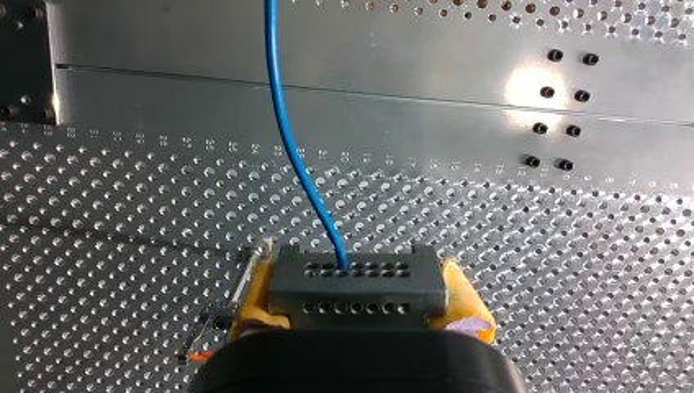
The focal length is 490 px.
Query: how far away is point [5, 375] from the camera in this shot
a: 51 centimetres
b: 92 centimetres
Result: a
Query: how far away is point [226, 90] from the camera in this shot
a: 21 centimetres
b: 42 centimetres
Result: b
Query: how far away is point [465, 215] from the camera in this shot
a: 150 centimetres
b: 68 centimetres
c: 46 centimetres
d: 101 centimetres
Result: c
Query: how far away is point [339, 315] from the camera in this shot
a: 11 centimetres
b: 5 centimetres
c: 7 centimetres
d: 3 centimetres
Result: a
